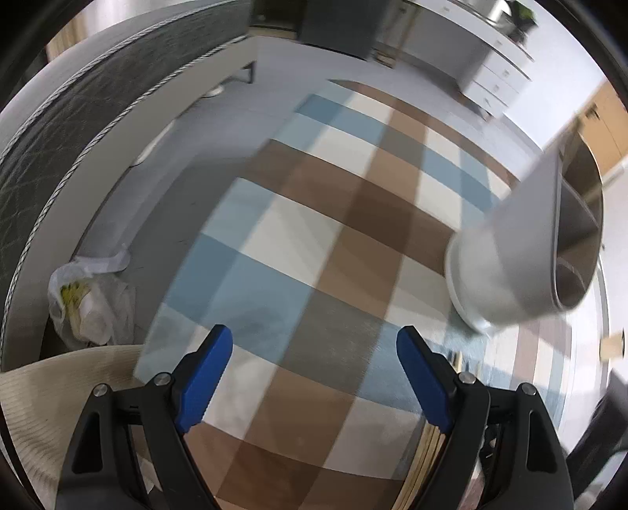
3D dist the surface at x=422, y=374 to the surface at x=482, y=350 = 17 cm
farther item, the surface at x=422, y=374 vs the surface at x=255, y=108 = the surface at x=255, y=108
depth to the surface at x=283, y=62 = 93 cm
depth at the surface at x=482, y=350 = 19 cm
the surface at x=371, y=404 depth from viewpoint = 16 cm
the surface at x=343, y=289 camera depth = 18 cm
the surface at x=471, y=389 range from camera = 6 cm
